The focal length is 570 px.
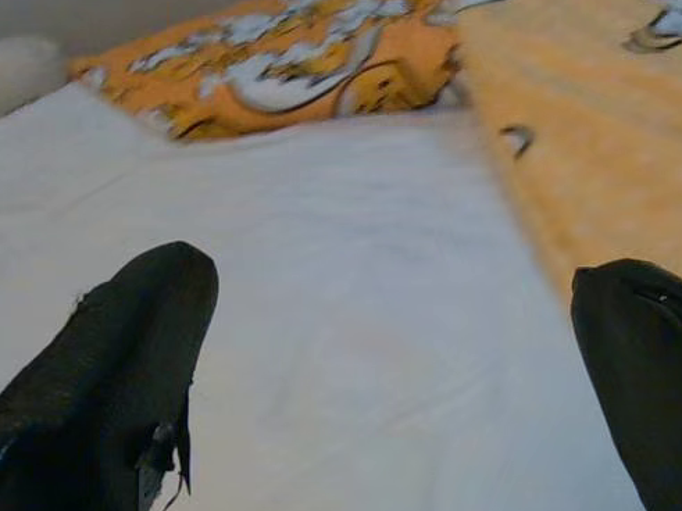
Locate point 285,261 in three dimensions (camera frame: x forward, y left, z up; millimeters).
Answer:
(451, 44, -5)

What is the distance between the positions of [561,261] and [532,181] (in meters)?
0.079

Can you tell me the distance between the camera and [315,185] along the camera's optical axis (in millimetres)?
537

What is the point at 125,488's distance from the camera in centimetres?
6.9

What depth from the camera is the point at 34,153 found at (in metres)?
0.820

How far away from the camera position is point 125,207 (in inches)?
23.64

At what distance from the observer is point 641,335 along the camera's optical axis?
80 millimetres

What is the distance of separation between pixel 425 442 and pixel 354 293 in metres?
0.130

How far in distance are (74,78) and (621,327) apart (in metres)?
1.192

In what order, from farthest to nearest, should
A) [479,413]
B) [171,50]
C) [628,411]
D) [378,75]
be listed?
[171,50]
[378,75]
[479,413]
[628,411]

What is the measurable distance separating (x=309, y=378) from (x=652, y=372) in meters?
0.285

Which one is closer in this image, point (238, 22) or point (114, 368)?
point (114, 368)

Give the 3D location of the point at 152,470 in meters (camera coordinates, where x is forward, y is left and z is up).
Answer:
(0.075, 0.025, -0.028)

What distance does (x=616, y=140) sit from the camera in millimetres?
382

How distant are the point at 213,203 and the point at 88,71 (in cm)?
65.8

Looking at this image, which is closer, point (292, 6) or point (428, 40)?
point (428, 40)

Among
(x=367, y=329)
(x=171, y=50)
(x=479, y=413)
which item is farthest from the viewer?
(x=171, y=50)

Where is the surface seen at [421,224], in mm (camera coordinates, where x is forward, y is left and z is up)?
(444, -63, 25)

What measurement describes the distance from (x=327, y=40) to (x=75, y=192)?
41.6cm

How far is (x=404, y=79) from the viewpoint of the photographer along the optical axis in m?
0.586

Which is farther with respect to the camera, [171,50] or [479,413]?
[171,50]

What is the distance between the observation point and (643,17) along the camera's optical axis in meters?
0.521

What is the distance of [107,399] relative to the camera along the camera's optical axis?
64 millimetres
